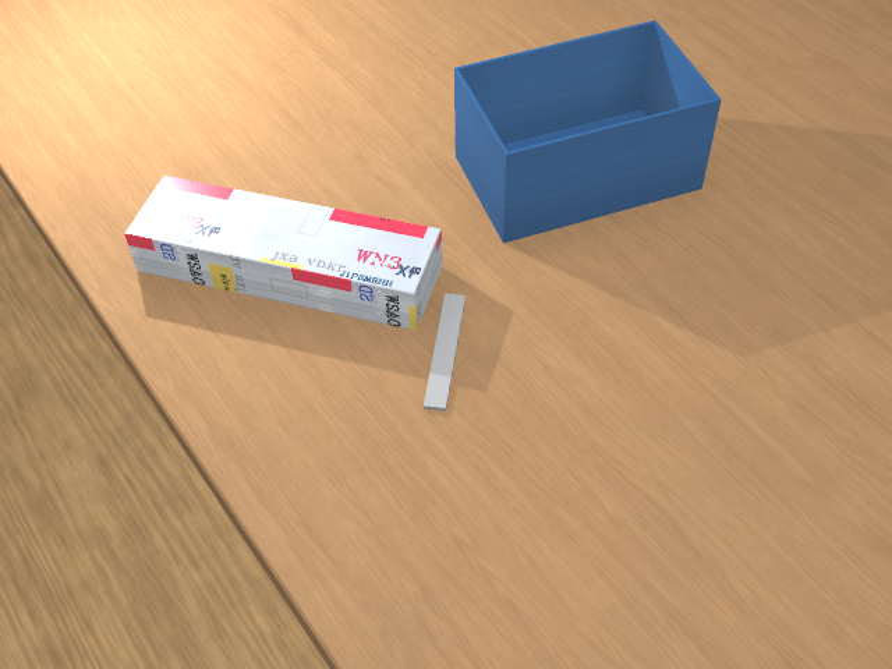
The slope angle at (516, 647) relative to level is 0°.
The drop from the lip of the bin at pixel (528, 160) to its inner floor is 0.096 m.
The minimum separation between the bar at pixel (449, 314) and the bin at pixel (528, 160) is 0.070 m.
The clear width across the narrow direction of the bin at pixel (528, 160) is 0.113 m.
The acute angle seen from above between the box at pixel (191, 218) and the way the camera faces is 72°.
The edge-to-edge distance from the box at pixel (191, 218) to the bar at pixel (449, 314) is 0.011 m.
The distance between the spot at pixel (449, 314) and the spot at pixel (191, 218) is 0.225 m.
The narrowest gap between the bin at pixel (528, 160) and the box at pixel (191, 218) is 0.058 m.
